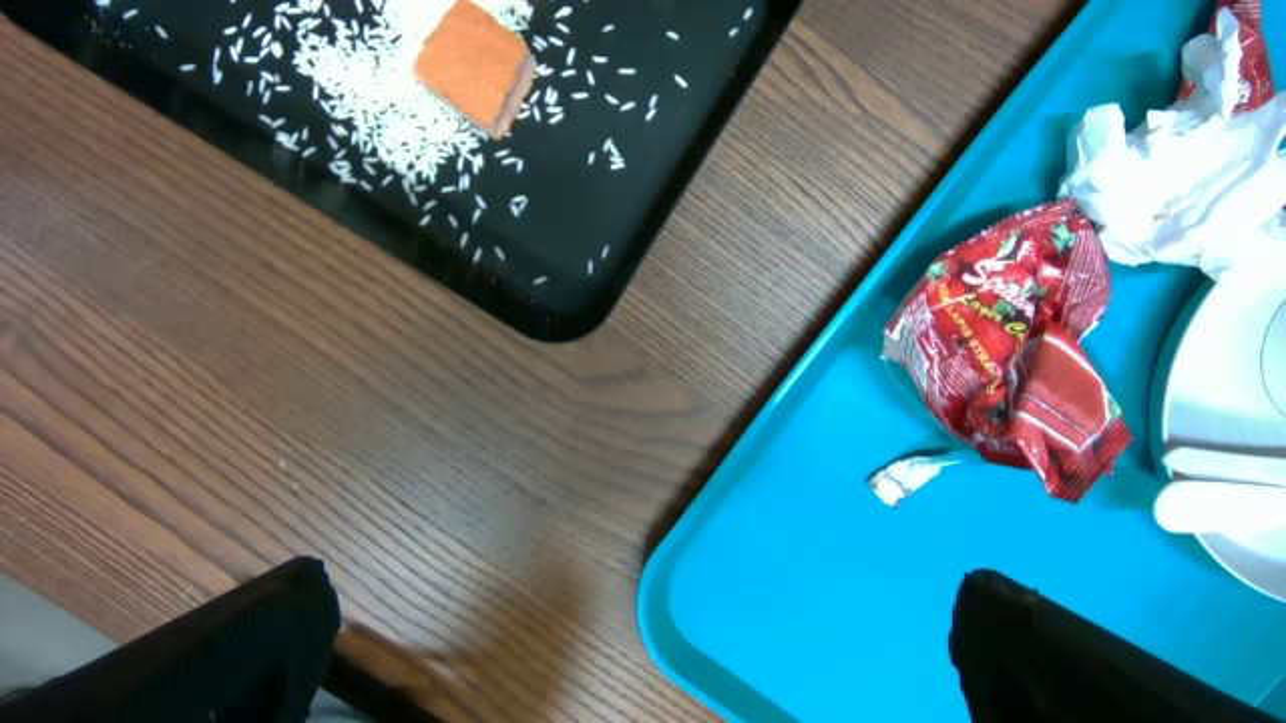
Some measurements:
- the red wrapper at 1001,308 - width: 11.0 cm
